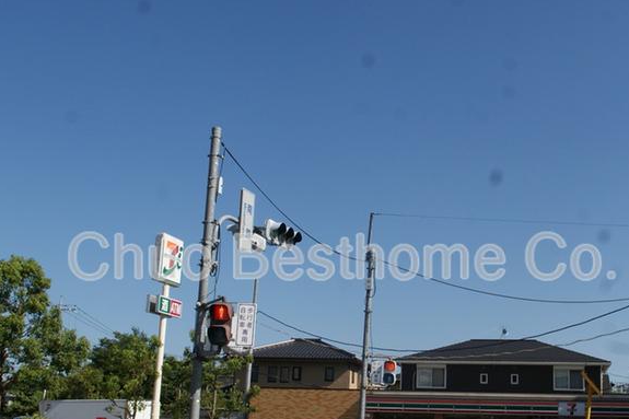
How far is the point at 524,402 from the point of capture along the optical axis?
4120 cm

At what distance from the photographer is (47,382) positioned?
2824 cm

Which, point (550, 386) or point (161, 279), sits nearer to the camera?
point (161, 279)

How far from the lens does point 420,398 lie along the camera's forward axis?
4291cm

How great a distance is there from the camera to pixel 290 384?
47.9m

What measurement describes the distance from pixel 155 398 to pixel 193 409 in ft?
39.2

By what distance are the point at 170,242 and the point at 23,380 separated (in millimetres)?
15236

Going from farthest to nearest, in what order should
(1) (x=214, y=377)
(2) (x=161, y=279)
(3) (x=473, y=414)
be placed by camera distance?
(3) (x=473, y=414) → (1) (x=214, y=377) → (2) (x=161, y=279)

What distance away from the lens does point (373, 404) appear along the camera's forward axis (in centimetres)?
4359

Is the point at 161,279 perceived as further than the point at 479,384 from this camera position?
No

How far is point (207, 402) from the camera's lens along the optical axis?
1211 inches

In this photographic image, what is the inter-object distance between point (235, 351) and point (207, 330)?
1.47m

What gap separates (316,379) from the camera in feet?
158

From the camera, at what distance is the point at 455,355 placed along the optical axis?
156ft

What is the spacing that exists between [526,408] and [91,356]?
2244 cm

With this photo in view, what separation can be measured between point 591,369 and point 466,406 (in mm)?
7824

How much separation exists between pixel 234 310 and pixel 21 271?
53.7ft

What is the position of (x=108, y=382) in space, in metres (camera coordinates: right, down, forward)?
(-7.23, 6.16, 28.37)

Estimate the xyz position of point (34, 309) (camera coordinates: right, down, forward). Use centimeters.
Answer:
(-966, 351, 2832)

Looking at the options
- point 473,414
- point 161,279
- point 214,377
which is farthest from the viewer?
point 473,414

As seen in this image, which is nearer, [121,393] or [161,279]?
[161,279]

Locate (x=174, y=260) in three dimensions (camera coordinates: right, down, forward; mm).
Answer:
(-2742, 1039, 15866)

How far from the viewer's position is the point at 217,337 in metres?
13.2
